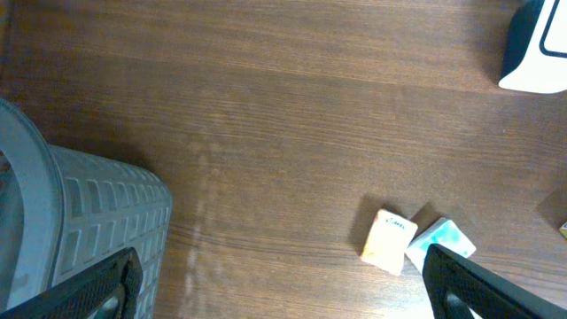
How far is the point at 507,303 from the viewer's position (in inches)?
2.48

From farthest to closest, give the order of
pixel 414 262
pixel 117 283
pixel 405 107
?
pixel 405 107 > pixel 414 262 > pixel 117 283

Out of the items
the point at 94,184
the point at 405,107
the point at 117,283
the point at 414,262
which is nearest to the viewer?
the point at 117,283

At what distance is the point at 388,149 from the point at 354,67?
0.133 meters

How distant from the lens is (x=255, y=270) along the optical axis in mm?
419

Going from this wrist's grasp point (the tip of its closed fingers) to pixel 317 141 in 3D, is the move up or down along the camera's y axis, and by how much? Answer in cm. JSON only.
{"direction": "up", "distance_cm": 6.2}

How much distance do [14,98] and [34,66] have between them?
59 millimetres

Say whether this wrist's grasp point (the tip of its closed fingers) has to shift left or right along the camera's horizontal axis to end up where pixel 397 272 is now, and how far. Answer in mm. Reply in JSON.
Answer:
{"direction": "right", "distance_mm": 154}

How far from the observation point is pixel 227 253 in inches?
16.64

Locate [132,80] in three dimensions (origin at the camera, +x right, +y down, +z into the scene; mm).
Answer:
(-238, -125, 447)

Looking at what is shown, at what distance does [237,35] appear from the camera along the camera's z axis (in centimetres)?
44.7

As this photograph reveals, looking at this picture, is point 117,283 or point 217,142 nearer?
point 117,283

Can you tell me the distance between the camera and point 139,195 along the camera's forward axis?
0.310 m

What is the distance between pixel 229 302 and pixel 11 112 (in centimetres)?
35.1

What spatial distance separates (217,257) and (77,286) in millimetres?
376

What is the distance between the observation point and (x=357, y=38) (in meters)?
0.440

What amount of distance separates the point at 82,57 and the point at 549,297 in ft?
2.568

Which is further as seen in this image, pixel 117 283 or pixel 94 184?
pixel 94 184

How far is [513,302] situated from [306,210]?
1.192ft

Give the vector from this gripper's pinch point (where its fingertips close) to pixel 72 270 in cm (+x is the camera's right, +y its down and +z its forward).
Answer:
(-14.8, 4.4, 10.4)

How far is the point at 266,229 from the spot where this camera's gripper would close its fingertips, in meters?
0.336

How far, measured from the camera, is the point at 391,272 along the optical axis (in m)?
0.413

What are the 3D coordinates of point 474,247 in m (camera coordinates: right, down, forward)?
(0.255, 0.118, 0.383)

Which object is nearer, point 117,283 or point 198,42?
point 117,283

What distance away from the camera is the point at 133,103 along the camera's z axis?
0.444 meters

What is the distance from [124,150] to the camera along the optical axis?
0.439 meters

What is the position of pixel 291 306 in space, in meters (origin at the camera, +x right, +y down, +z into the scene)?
(0.010, 0.211, 0.414)
